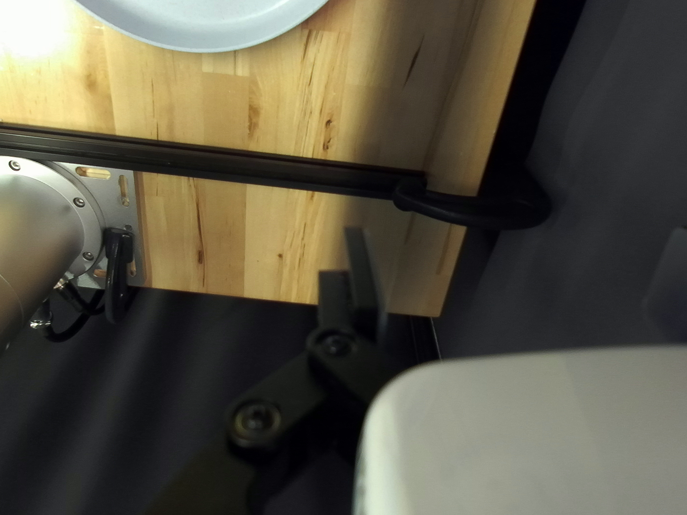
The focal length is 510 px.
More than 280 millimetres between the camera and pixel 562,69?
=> Yes
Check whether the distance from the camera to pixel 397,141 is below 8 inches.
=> No
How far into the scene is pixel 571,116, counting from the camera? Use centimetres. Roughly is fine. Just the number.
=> 46
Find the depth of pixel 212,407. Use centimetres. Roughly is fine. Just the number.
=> 57
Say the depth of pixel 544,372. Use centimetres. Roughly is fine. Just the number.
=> 8
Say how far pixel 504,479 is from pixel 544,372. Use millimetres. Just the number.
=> 20
